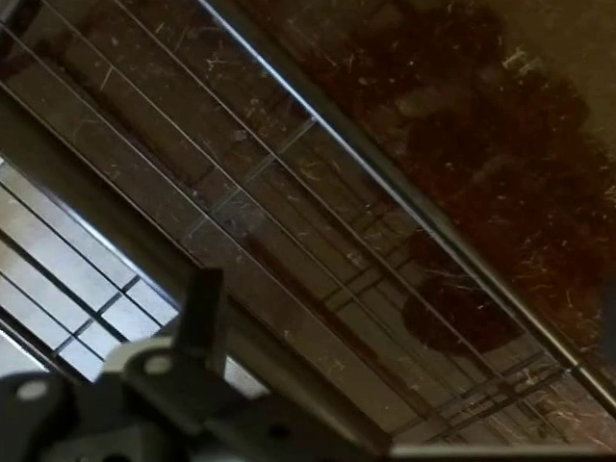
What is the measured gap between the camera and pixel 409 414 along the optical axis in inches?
25.91

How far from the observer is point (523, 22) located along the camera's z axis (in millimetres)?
458

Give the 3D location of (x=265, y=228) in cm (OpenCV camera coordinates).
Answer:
(-3.7, -0.2, 59.5)

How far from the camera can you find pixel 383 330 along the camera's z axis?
61.9cm

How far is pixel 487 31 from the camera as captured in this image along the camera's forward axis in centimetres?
46.7

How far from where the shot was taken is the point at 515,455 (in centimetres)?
9.8

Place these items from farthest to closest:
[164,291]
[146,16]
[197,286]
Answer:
[146,16]
[164,291]
[197,286]

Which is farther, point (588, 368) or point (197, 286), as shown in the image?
point (588, 368)

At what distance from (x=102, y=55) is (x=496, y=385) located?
429 mm

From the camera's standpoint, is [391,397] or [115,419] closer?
[115,419]

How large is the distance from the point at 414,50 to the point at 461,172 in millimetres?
99

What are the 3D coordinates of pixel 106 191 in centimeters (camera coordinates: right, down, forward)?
(-5.9, -1.2, 20.5)

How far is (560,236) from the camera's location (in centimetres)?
53.4

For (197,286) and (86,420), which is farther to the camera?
(197,286)

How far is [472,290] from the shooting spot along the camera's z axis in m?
0.577

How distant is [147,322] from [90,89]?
0.809 feet

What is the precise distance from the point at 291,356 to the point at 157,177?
0.400m

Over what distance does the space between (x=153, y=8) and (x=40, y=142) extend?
1.164 feet

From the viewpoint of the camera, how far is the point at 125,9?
519 millimetres

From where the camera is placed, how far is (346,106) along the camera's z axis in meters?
0.518

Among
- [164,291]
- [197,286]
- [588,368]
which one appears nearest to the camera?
[197,286]

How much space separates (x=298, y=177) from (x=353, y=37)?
120mm

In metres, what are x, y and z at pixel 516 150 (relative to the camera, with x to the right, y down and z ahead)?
(0.148, -0.058, 0.506)
